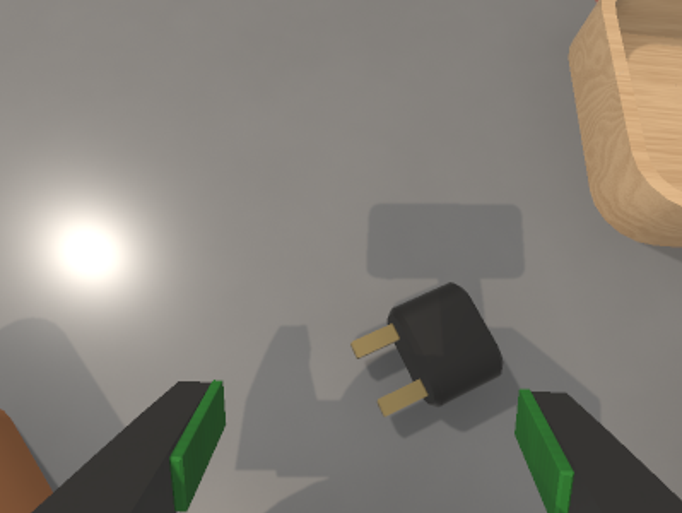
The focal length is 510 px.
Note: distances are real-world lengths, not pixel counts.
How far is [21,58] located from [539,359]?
0.887ft

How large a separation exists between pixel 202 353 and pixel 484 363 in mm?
105

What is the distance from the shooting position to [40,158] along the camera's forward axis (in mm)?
222

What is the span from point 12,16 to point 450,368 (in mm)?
265

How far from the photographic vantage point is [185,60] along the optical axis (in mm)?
246

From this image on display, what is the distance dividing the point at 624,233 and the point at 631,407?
0.075 metres

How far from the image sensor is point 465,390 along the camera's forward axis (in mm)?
179

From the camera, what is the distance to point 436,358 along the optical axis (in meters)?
0.176

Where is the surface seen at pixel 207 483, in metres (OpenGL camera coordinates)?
(-0.046, -0.079, -0.181)

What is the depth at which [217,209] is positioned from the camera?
0.717 ft

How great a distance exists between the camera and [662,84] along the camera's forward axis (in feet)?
0.840

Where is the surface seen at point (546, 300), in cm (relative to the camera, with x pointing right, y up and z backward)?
(8.6, -1.8, -21.3)

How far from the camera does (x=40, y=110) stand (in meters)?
0.231

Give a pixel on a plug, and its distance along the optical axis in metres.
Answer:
[436, 347], 0.177 metres

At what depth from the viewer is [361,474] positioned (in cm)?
18.5
